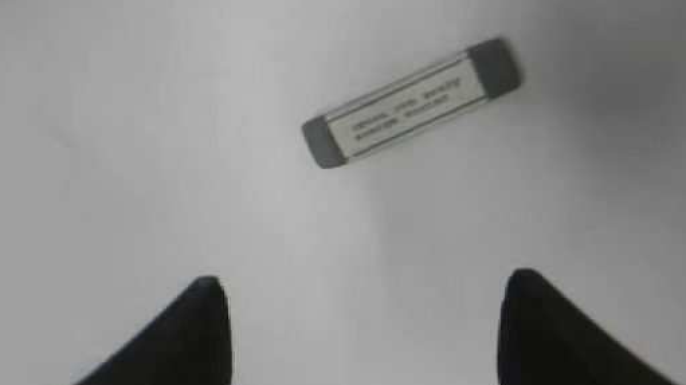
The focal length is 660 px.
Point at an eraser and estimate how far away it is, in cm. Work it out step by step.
Pixel: (414, 103)
Edge pixels: (309, 148), (514, 58)
Apparent size = √((514 - 309)² + (148 - 58)²) = 224 px
True size ≈ 6.3 cm
Depth = focal length × true size / apparent size = 660 × 6.3 / 224 = 18.6 cm
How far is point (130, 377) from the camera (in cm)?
8.4
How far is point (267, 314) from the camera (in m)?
0.212
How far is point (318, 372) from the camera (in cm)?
21.7
